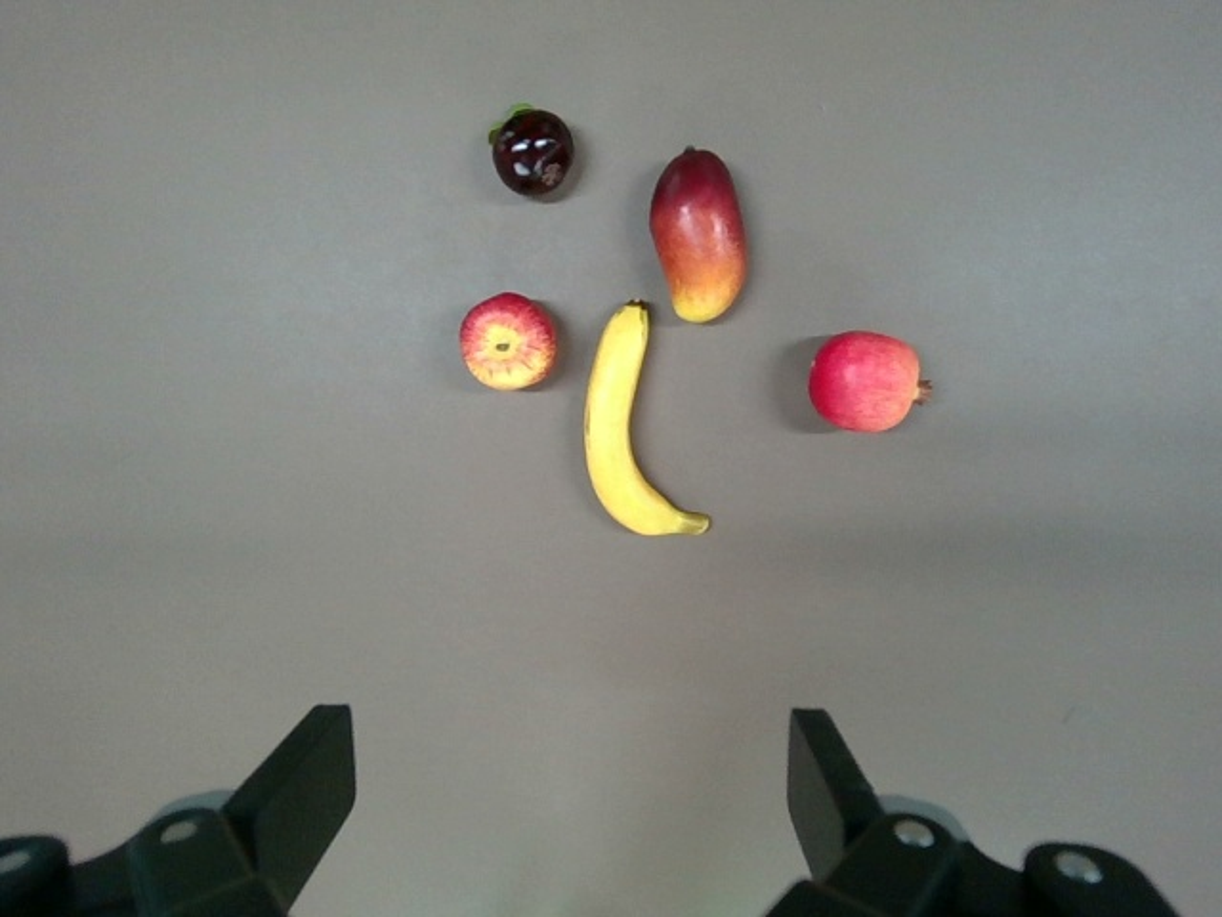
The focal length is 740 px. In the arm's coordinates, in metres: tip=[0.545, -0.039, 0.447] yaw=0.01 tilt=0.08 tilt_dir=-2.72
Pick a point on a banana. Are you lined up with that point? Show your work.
Banana: at (631, 497)
Going straight down, the gripper lands at: (646, 478)
Gap right in the picture ~ -0.012 m
Gap up in the picture ~ -0.014 m
Picture right, in the arm's axes = (cos(yaw), sin(yaw)) = (cos(0.01), sin(0.01)) = (1.000, 0.010)
Picture up, in the arm's axes = (-sin(yaw), cos(yaw)) = (-0.010, 1.000)
Move = gap right * picture right + gap up * picture up = -0.012 * (1.000, 0.010) + (-0.014) * (-0.010, 1.000) = (-0.012, -0.014) m
New position = tip + move = (0.545, -0.039) + (-0.012, -0.014) = (0.533, -0.053) m
Distance to move = sqrt((-0.012)**2 + (-0.014)**2) = 0.018 m
Lined up (within 0.02 m)? 0.018 < 0.02, so yes
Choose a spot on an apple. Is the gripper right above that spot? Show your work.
Apple: at (506, 335)
Going straight down, the gripper lands at: (646, 478)
Gap right in the picture ~ -0.098 m
Gap up in the picture ~ 0.113 m
Picture right, in the arm's axes = (cos(yaw), sin(yaw)) = (cos(0.01), sin(0.01)) = (1.000, 0.010)
Picture up, in the arm's axes = (-sin(yaw), cos(yaw)) = (-0.010, 1.000)
Move = gap right * picture right + gap up * picture up = -0.098 * (1.000, 0.010) + 0.113 * (-0.010, 1.000) = (-0.099, 0.112) m
New position = tip + move = (0.545, -0.039) + (-0.099, 0.112) = (0.446, 0.073) m
Distance to move = sqrt((-0.099)**2 + 0.112**2) = 0.149 m
Lined up (within 0.02 m)? 0.149 >= 0.02, so no
